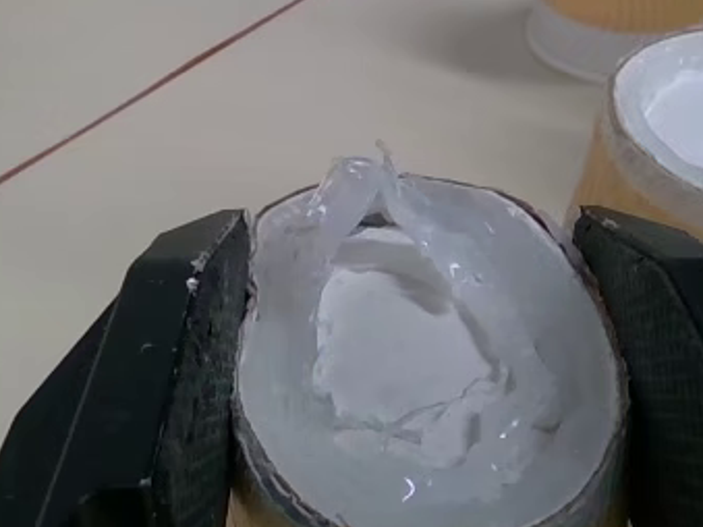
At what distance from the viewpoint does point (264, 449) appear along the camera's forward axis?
80mm

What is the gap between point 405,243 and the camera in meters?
0.10

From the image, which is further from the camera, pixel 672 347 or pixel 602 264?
pixel 602 264

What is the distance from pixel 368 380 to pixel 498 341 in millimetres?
15

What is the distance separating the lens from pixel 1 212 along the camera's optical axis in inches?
9.14

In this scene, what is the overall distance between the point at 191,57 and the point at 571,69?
0.439ft

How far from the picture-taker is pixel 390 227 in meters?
0.10

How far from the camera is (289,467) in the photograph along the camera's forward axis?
7.9cm

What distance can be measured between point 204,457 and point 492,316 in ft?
0.12

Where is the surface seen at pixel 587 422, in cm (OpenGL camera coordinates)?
(2.3, -1.5, -8.1)

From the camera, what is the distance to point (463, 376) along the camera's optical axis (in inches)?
3.44

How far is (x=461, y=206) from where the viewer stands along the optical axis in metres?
0.10

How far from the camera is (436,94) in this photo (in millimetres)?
270

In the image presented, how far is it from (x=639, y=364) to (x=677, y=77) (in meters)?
0.07

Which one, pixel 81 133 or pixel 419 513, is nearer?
pixel 419 513

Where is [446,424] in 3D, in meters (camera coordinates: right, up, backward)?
(0.009, -0.016, -0.083)

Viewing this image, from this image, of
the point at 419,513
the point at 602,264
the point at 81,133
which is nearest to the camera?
the point at 419,513

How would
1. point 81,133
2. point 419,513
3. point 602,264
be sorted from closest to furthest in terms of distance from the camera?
point 419,513, point 602,264, point 81,133

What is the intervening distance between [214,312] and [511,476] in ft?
0.10

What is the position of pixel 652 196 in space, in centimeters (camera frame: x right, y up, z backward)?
(4.0, 0.9, -11.0)

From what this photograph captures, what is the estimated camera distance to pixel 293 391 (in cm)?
8.6

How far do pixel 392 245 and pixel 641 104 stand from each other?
0.05 m
